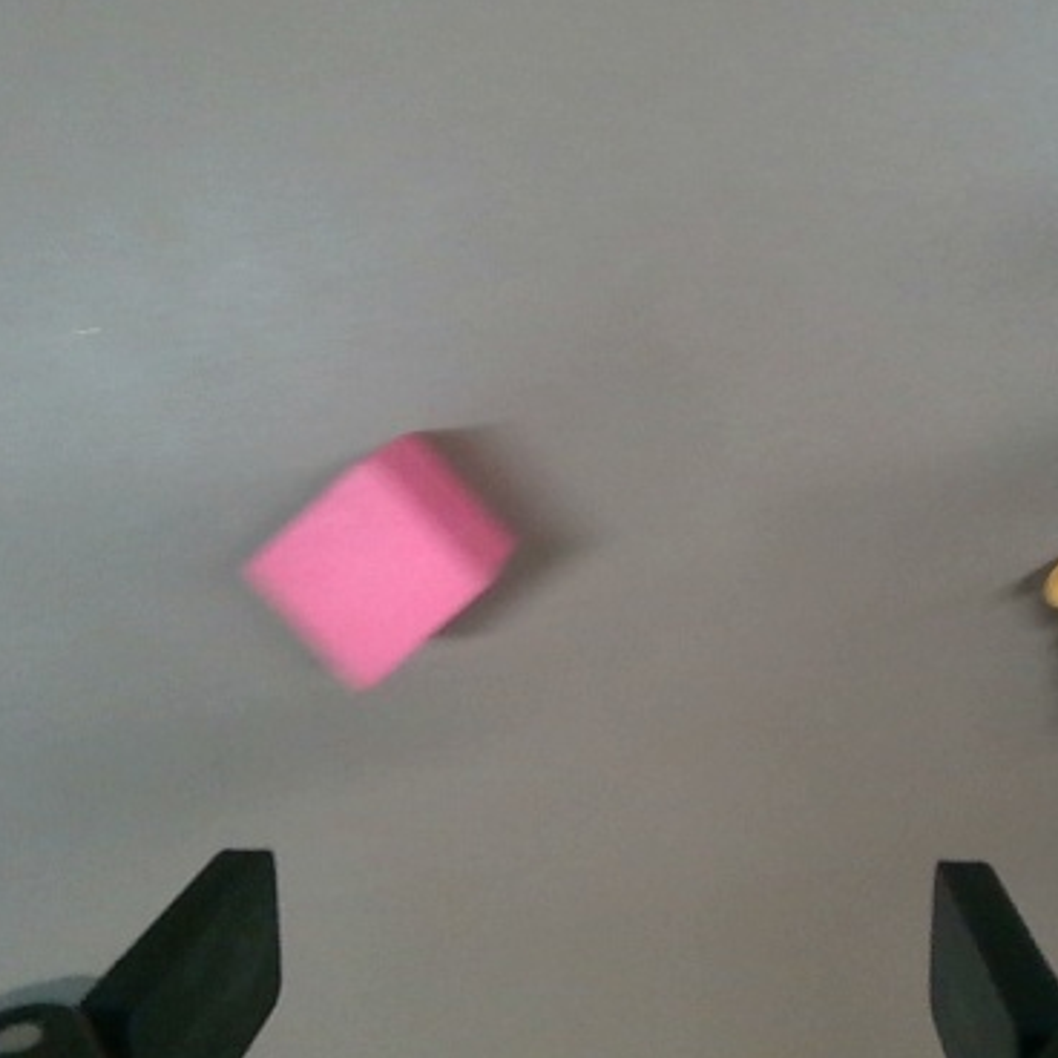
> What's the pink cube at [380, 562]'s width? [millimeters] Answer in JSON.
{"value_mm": 78}
